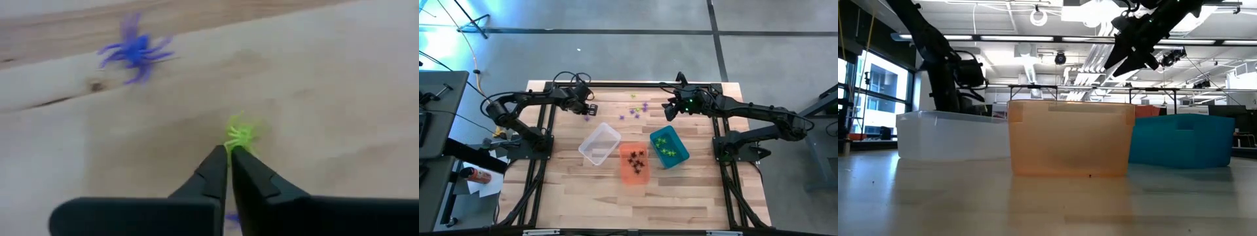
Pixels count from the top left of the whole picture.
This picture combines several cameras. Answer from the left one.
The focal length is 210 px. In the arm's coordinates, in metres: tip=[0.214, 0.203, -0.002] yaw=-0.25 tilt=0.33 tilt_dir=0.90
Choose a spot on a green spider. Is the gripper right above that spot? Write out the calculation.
Green spider: pixel (242, 134)
Where the gripper would land: (228, 154)
Gap right in the picture ~ 0.008 m
Gap up in the picture ~ 0.010 m
Picture right, in the arm's axes = (cos(yaw), sin(yaw)) = (cos(-0.25), sin(-0.25)) = (0.969, -0.247)
Picture up, in the arm's axes = (-sin(yaw), cos(yaw)) = (0.247, 0.969)
Move = gap right * picture right + gap up * picture up = 0.008 * (0.969, -0.247) + 0.010 * (0.247, 0.969) = (0.010, 0.008) m
New position = tip + move = (0.214, 0.203) + (0.010, 0.008) = (0.224, 0.211) m
Distance to move = sqrt(0.010**2 + 0.008**2) = 0.013 m
Lined up (within 0.02 m)? 0.013 < 0.02, so yes
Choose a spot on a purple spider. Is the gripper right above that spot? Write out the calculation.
Purple spider: pixel (134, 48)
Where the gripper would land: (228, 154)
Gap right in the picture ~ -0.048 m
Gap up in the picture ~ 0.054 m
Picture right, in the arm's axes = (cos(yaw), sin(yaw)) = (cos(-0.25), sin(-0.25)) = (0.969, -0.247)
Picture up, in the arm's axes = (-sin(yaw), cos(yaw)) = (0.247, 0.969)
Move = gap right * picture right + gap up * picture up = -0.048 * (0.969, -0.247) + 0.054 * (0.247, 0.969) = (-0.033, 0.064) m
New position = tip + move = (0.214, 0.203) + (-0.033, 0.064) = (0.181, 0.267) m
Distance to move = sqrt((-0.033)**2 + 0.064**2) = 0.072 m
Lined up (within 0.02 m)? 0.072 >= 0.02, so no
